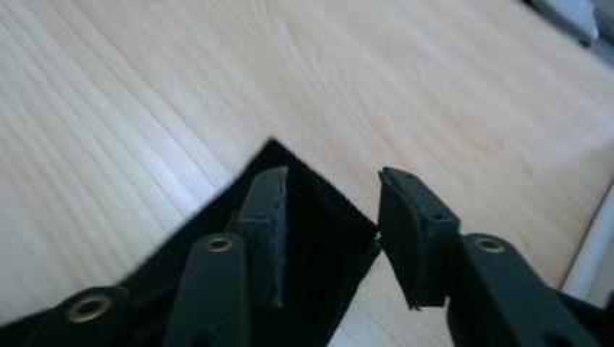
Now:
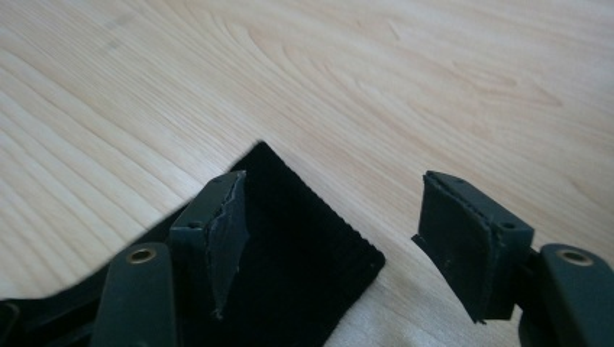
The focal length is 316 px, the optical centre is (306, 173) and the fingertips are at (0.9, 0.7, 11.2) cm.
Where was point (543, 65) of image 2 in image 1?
[528, 136]
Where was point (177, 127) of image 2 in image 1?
[207, 103]
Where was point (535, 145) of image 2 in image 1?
[505, 204]
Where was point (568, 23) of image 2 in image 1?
[555, 105]
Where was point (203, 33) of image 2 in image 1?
[245, 14]
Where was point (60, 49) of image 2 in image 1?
out of view
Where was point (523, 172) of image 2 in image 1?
[491, 225]
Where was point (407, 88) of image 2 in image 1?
[417, 124]
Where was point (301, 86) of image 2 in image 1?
[327, 95]
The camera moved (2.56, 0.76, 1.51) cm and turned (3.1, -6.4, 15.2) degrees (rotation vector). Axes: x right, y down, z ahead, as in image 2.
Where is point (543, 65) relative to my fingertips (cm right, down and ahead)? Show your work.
Match in image 1: (528, 136)
Lens distortion: small
Corrected for the turn = (528, 136) rotated by (-3.1, 6.4, -15.2) degrees = (565, 84)
Disparity in x = 565 - 543 = 22 px
Pixels from centre = 565 - 306 = 259 px
Depth = (focal length * move right - pixels from centre * move ahead) / disparity = (316 * 2.56 - 259 * 1.51) / 22 = (808.96 - 391.09) / 22 = 417.87 / 22 = 19.0 cm
Right of the camera: about 14.4 cm
Down from the camera: about -6.5 cm
From the fingertips = (right, down, depth) - fingertips = (14.4, -6.5, 19.0) - (0.9, 0.7, 11.2) = (13.5, -7.2, 7.8) cm
If I closed now, would that point be between the fingertips? no
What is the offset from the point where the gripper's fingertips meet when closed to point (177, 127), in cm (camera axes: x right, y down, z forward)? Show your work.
Match in image 1: (207, 103)
Lens distortion: small
Corrected for the turn = (207, 103) rotated by (-3.1, 6.4, -15.2) degrees = (233, 145)
Disparity in x = 233 - 177 = 56 px
Pixels from centre = 233 - 306 = -73 px
Depth = (focal length * move right - pixels from centre * move ahead) / disparity = (316 * 2.56 - (-73) * 1.51) / 56 = (808.96 - (-110.23)) / 56 = 919.19 / 56 = 16.4 cm
Right of the camera = (x - centre x) * depth / focal length = (177 - 306) * 16.4 / 316 = -6.7 cm
Down from the camera = (y - centre y) * depth / focal length = (127 - 173) * 16.4 / 316 = -2.4 cm
From the fingertips = (right, down, depth) - fingertips = (-6.7, -2.4, 16.4) - (0.9, 0.7, 11.2) = (-7.6, -3.1, 5.2) cm
If I closed now, would that point be between the fingertips? no
